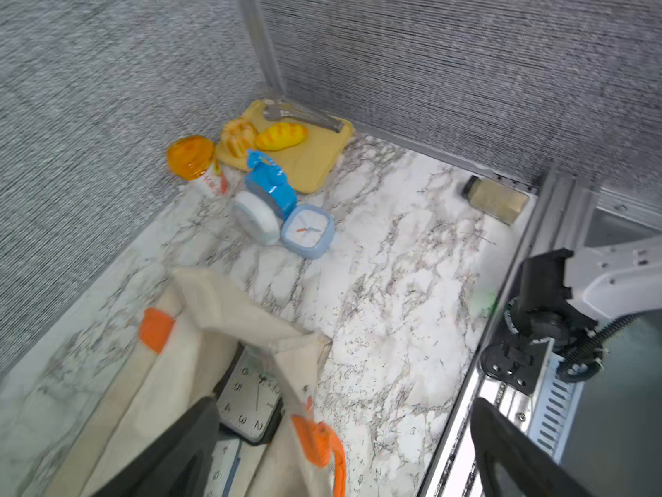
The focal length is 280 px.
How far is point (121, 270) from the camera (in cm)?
56.7
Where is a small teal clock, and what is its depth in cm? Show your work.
Location: (307, 230)
Edges: (297, 253), (319, 208)
Size in the image = sqrt((319 - 297)^2 + (253 - 208)^2) = 50 px
Real size: about 9.3 cm
Depth = focal length * real size / size in the image = 280 * 9.3 / 50 = 52.1 cm
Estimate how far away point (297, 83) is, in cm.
73.6
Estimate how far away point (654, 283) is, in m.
0.25
